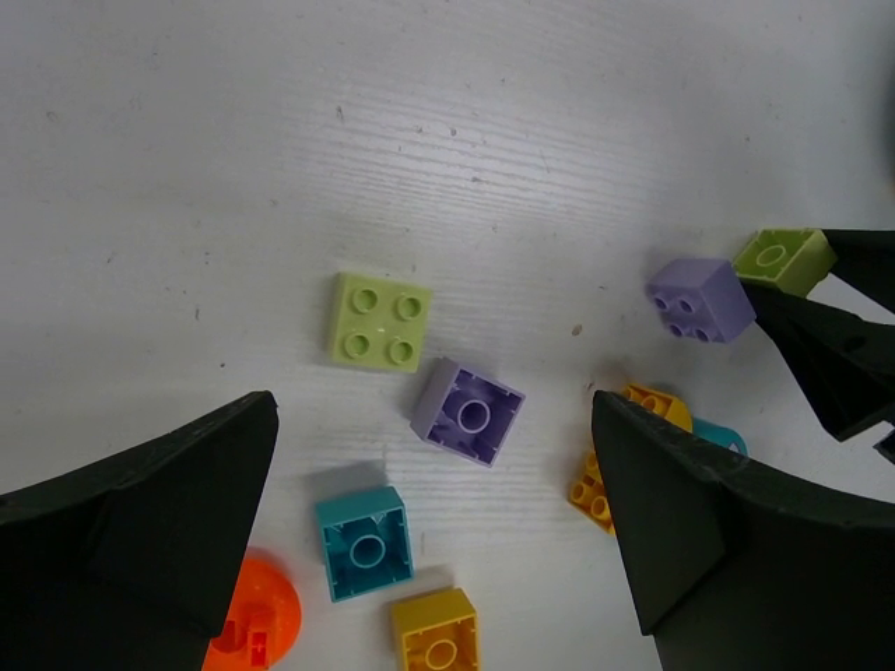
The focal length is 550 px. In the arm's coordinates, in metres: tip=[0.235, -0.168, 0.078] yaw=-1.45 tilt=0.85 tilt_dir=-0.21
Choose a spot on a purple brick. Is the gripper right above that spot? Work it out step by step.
Purple brick: pixel (464, 415)
Spot straight below the gripper: (388, 376)
Error right in the image ~ 0.032 m
Error up in the image ~ -0.019 m
Image right, in the arm's axes = (cos(yaw), sin(yaw)) = (cos(-1.45), sin(-1.45)) = (0.121, -0.993)
Image up, in the arm's axes = (-sin(yaw), cos(yaw)) = (0.993, 0.121)
Move = error right * image right + error up * image up = 0.032 * (0.121, -0.993) + (-0.019) * (0.993, 0.121) = (-0.015, -0.034) m
New position = tip + move = (0.235, -0.168) + (-0.015, -0.034) = (0.220, -0.202) m
Length of the move = sqrt((-0.015)**2 + (-0.034)**2) = 0.037 m
Lined up (within 0.02 m)? 0.037 >= 0.02, so no
